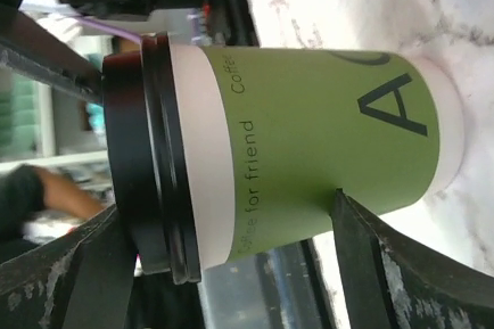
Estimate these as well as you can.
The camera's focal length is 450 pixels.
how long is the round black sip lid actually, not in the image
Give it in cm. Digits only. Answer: 6.7
